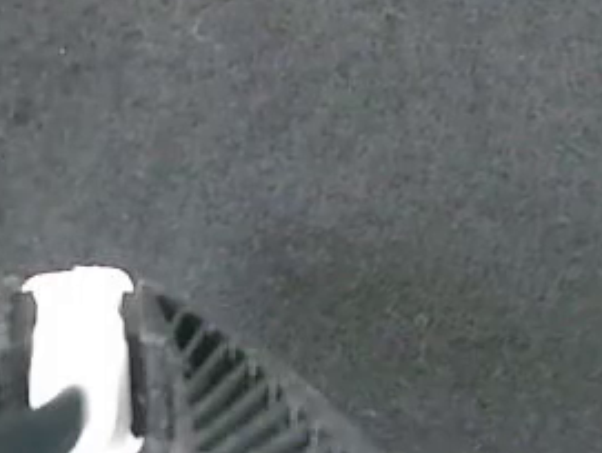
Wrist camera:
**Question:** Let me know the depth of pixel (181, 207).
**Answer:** 181 mm

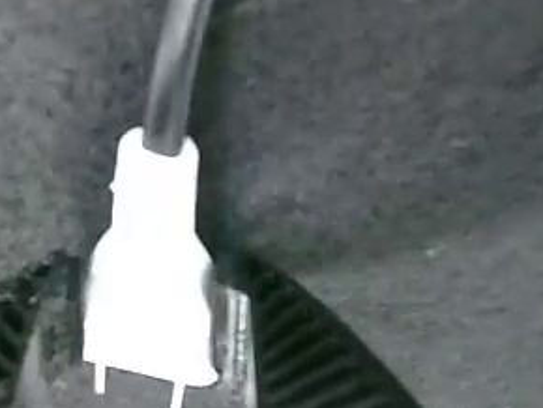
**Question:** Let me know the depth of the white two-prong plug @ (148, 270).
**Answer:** 111 mm

